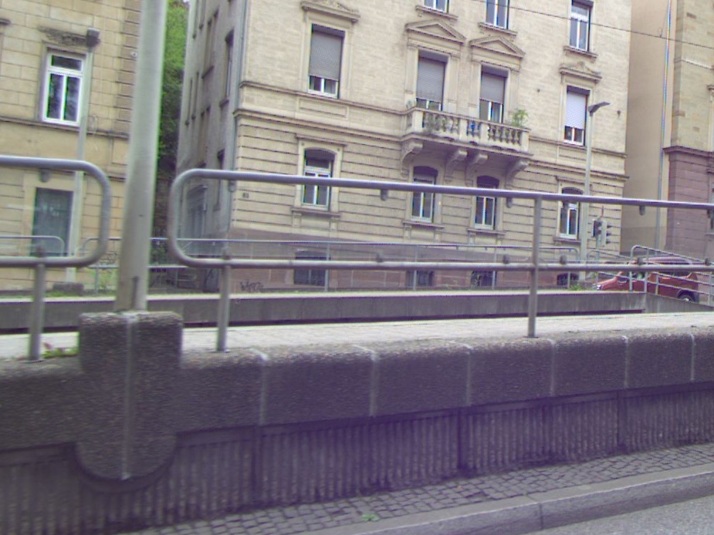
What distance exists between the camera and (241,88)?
2295cm

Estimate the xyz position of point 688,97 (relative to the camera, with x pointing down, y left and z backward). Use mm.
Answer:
(-6740, -13592, -29463)

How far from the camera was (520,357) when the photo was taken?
14.6 feet

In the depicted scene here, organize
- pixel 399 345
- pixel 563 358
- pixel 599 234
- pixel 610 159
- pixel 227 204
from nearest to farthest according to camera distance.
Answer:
pixel 399 345, pixel 563 358, pixel 227 204, pixel 599 234, pixel 610 159

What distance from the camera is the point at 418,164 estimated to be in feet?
82.3

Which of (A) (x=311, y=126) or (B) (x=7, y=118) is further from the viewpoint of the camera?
(A) (x=311, y=126)

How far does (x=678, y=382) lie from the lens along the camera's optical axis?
5.11 m

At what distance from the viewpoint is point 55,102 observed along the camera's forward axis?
84.4ft

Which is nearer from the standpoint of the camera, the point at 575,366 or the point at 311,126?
the point at 575,366

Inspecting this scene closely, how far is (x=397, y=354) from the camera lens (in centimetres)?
420

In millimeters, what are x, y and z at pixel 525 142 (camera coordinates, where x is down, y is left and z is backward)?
(-4322, -6004, -26513)

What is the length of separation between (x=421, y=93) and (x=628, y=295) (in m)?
12.7

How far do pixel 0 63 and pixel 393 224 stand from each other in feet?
37.4

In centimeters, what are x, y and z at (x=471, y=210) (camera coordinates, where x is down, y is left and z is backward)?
(-188, -393, -2586)

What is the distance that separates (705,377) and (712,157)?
1107 inches

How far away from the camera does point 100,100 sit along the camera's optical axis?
21622 millimetres

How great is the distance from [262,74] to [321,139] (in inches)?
97.9

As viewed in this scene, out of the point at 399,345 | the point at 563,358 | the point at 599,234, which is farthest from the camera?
the point at 599,234

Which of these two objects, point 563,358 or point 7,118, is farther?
point 7,118

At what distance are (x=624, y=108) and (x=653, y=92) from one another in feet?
6.15

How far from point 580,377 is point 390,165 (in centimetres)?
2034

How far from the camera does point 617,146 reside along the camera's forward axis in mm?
28050

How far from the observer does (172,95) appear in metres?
38.9
